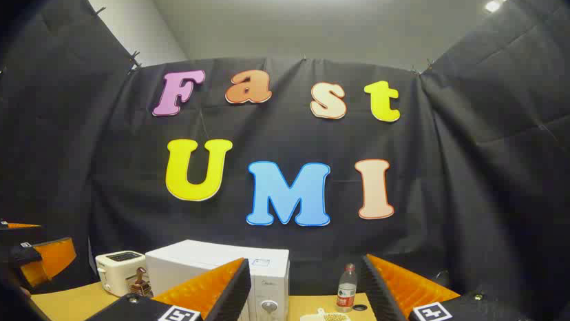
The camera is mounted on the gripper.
Calculate the distance from the microwave at pixel (270,294) to the spot at (339,236).
Answer: about 0.477 metres
Please give distance of the spot at (139,125) from the spot at (461,123).
Answer: about 1.614 metres
Is the microwave at pixel (270,294) nearer the camera than the spot at (363,211), or is it the reverse?
Answer: the microwave at pixel (270,294)
Is the spot at (233,197) nearer the camera than the spot at (261,23), or is it the reverse?
Answer: the spot at (233,197)
The spot at (363,211) is how far from the spot at (261,23)?
Answer: about 2.479 metres
Depth check: is the spot at (139,125) in front of the spot at (339,236) from the camera's point of view? (yes/no)
Answer: no
